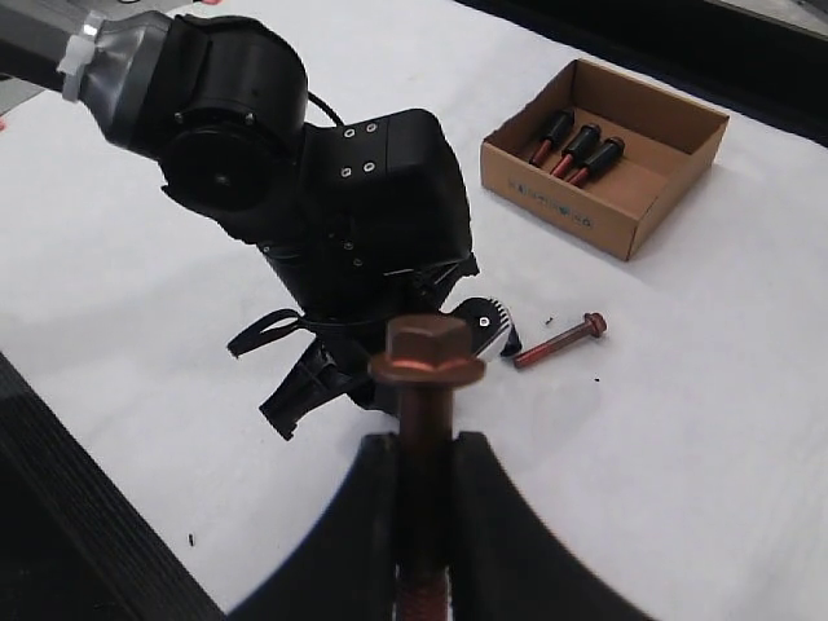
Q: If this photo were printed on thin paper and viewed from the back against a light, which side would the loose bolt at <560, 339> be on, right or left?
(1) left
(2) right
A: 1
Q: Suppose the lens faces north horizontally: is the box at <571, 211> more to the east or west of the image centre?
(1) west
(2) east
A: 2
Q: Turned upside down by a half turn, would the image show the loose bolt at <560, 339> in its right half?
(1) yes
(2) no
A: 2
